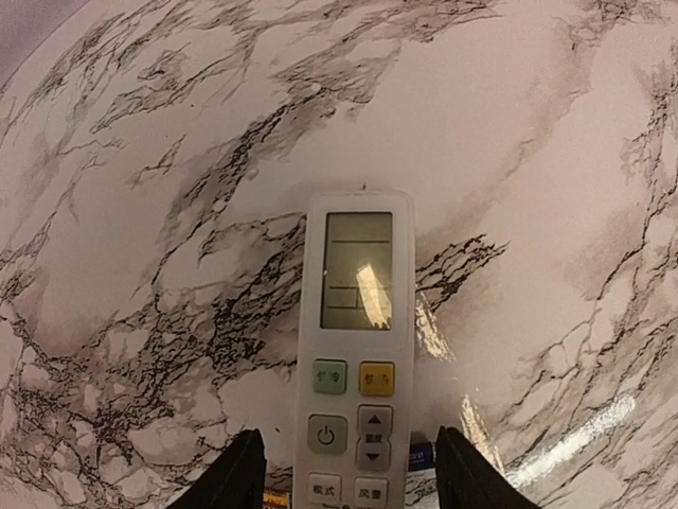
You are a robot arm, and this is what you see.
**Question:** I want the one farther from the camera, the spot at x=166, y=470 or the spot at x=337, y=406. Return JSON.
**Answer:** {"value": "spot at x=166, y=470"}

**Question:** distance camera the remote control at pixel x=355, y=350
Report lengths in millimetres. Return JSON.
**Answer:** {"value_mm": 104}

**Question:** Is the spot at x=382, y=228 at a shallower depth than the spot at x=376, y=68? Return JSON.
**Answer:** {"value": true}

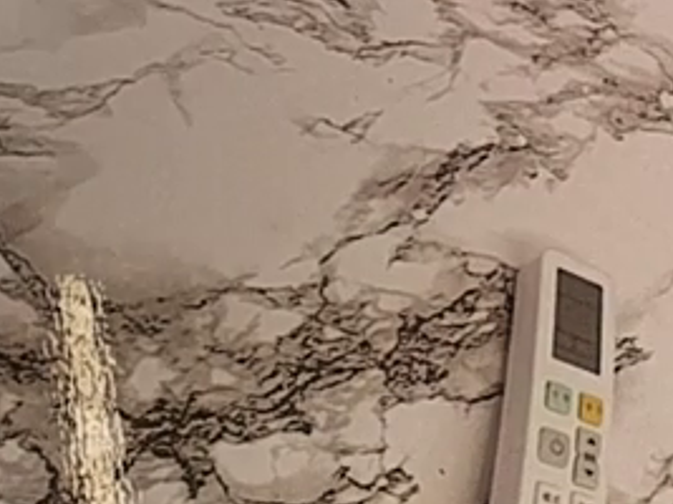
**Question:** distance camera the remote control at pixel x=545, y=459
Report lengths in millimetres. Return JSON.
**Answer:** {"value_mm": 265}

